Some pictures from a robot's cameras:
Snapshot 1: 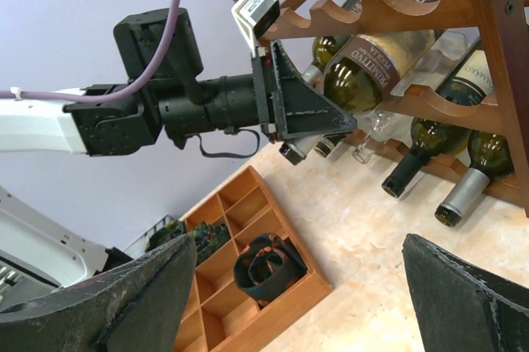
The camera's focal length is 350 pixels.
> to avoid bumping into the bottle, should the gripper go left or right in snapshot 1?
Left
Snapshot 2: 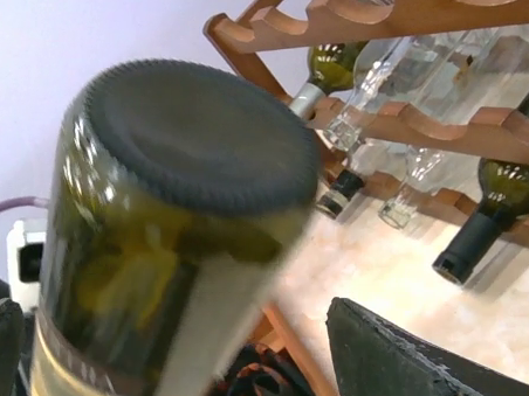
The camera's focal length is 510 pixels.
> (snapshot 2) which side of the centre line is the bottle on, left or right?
Left
